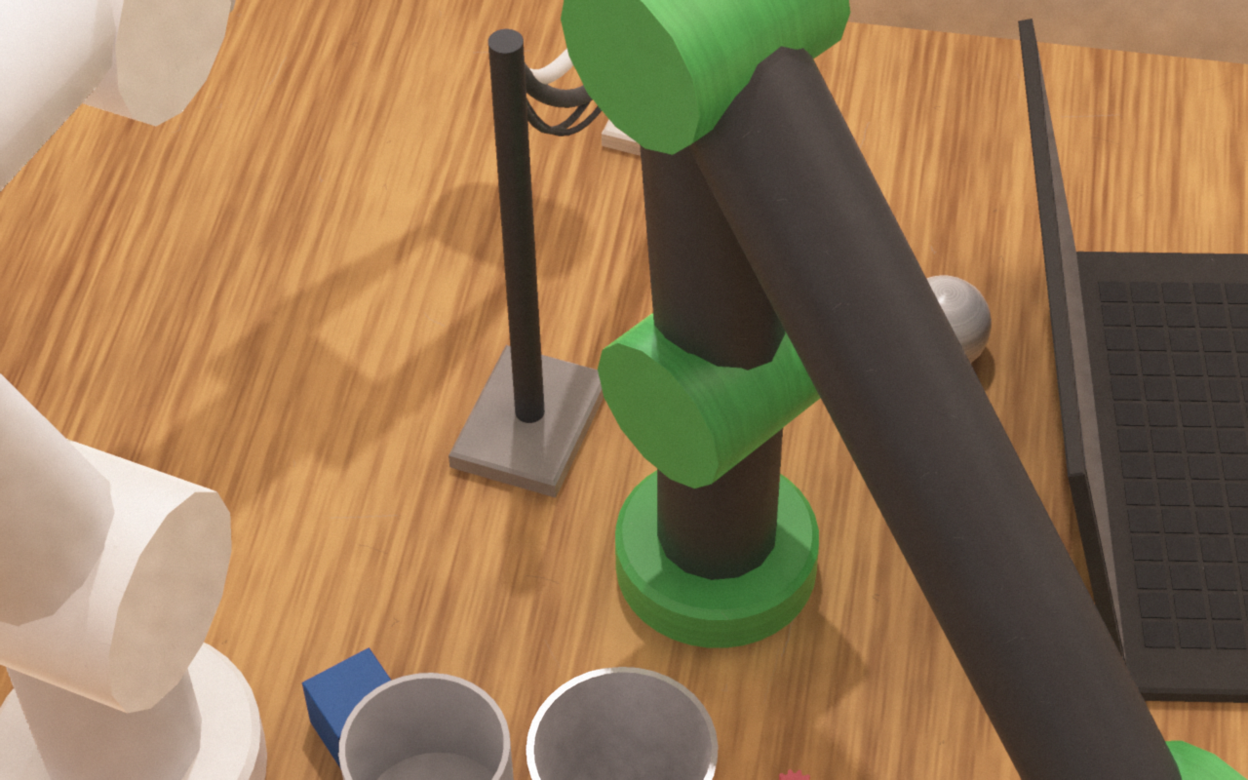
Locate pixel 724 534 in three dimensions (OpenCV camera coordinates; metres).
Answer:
(0.053, 0.076, 1.257)

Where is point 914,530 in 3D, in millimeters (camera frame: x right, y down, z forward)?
(127, 62, 1048)

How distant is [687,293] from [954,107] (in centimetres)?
50.2

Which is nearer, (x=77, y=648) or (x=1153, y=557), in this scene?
(x=77, y=648)

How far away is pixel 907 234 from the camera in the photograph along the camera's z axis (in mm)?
1495

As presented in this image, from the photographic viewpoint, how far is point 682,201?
1078 millimetres

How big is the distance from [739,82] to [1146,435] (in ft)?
1.552

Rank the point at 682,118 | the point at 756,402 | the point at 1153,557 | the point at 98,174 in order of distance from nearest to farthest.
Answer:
the point at 682,118 < the point at 756,402 < the point at 1153,557 < the point at 98,174

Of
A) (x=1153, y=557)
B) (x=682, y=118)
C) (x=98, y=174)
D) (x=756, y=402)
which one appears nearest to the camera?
(x=682, y=118)

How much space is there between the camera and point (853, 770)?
1253 mm

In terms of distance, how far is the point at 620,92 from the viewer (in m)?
1.034

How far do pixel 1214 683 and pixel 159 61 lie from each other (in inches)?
24.86

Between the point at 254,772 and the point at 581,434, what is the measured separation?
284 mm

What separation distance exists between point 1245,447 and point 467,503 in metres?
0.445

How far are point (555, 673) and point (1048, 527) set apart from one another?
0.339 meters

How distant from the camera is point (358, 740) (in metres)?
1.203

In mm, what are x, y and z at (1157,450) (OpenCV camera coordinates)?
(305, 35, 1368)

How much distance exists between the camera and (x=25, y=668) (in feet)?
3.562

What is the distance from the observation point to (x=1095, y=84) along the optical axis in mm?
1579

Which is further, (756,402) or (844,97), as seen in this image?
(844,97)

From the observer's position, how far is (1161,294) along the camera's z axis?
1.445m

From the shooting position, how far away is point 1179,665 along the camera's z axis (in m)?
1.277
